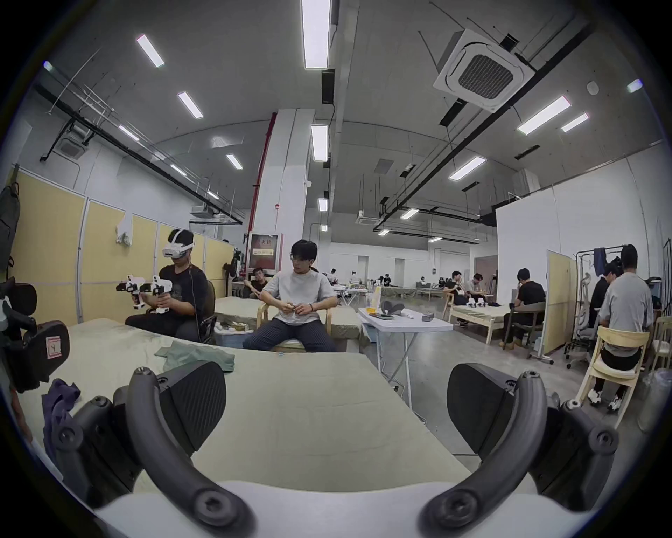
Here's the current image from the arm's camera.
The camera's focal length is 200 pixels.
**Question:** How far is the surface at 170,306 to the surface at 278,127 in m? No need to be exact.
**Answer:** 5.0

**Question:** What's the z-distance of the surface at 393,103 from the camera in m? No need to be exact.
**Answer:** 3.7

**Question:** Distance of the surface at 242,135 from the lens in m? No need to be exact.
**Answer:** 4.8

**Question:** Which is nearer to the camera, would you say: the surface at 170,306 or the surface at 223,302?
**Answer:** surface at 170,306

**Question:** What's the distance from my viewpoint to the surface at 370,269 in m? No need to be exact.
**Answer:** 9.6

